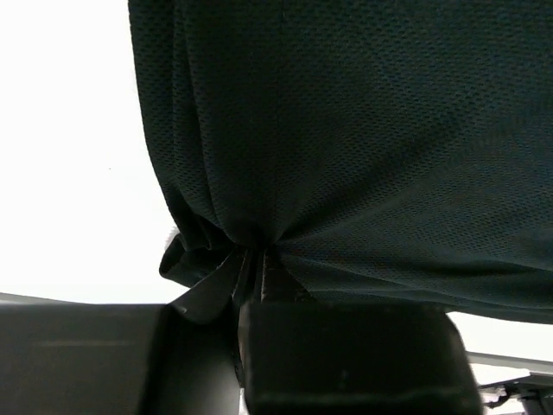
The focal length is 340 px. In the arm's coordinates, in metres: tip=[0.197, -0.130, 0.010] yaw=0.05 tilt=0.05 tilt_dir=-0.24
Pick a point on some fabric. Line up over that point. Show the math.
Fabric: pixel (367, 138)
Spot straight below the gripper: (257, 248)
Offset right in the image ≈ 0.032 m
Offset up in the image ≈ 0.064 m
Image right, in the arm's axes = (cos(yaw), sin(yaw)) = (cos(0.05), sin(0.05)) = (0.999, 0.050)
Image up, in the arm's axes = (-sin(yaw), cos(yaw)) = (-0.050, 0.999)
Move = offset right · image right + offset up · image up = 0.032 · (0.999, 0.050) + 0.064 · (-0.050, 0.999) = (0.029, 0.066) m
Target = tip + move = (0.197, -0.130) + (0.029, 0.066) = (0.226, -0.064) m
Distance to move = √(0.029² + 0.066²) = 0.072 m
Lined up already (within 0.02 m)? 0.072 ≥ 0.02, so no
